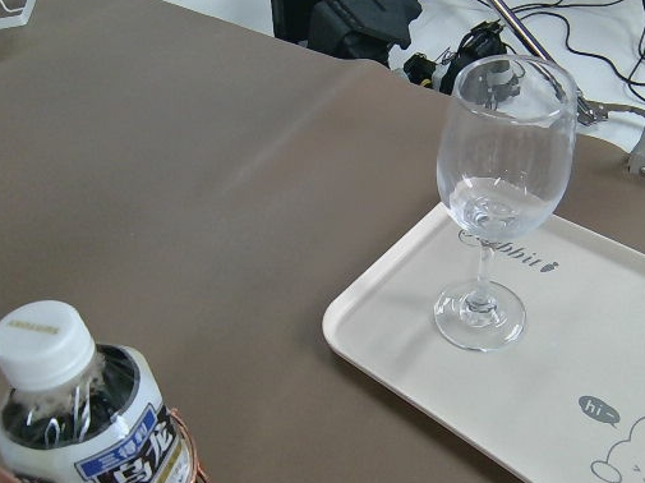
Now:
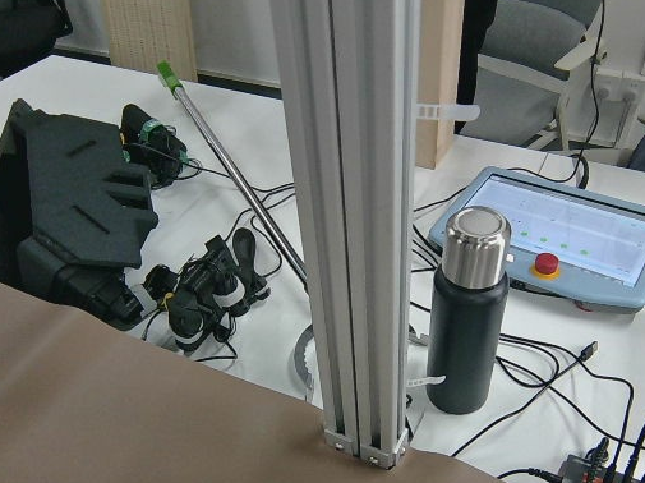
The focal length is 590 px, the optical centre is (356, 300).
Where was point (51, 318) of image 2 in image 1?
[346, 68]
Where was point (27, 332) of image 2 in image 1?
[326, 78]
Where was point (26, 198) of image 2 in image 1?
out of view
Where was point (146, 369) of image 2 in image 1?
[441, 110]
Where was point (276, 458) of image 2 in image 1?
[580, 177]
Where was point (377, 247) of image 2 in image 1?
out of view
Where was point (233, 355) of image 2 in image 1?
hidden
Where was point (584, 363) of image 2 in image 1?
out of view
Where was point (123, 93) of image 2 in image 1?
out of view
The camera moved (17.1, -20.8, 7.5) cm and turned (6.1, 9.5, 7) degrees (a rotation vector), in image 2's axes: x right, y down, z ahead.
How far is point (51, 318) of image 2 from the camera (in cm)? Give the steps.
In image 1: (346, 68)
Lens distortion: small
Corrected for the turn = (346, 68) rotated by (-6.1, -9.5, -7) degrees = (225, 143)
Shift in y = 143 - 318 = -175 px
Pixels from centre = 143 - 300 = -157 px
Depth = (focal length · move down - pixels from centre · move ahead) / shift = (590 · (-20.8) - (-157) · 7.5) / (-175) = (-12272 - (-1177.5)) / (-175) = -11094.5 / (-175) = 63.4 cm
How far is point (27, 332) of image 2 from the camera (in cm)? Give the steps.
In image 1: (326, 78)
Lens distortion: small
Corrected for the turn = (326, 78) rotated by (-6.1, -9.5, -7) degrees = (206, 154)
Shift in x = 206 - 27 = 179 px
Pixels from centre = 206 - 356 = -150 px
Depth = (focal length · move right - pixels from centre · move ahead) / shift = (590 · 17.1 - (-150) · 7.5) / 179 = (10089 - (-1125)) / 179 = 11214 / 179 = 62.6 cm
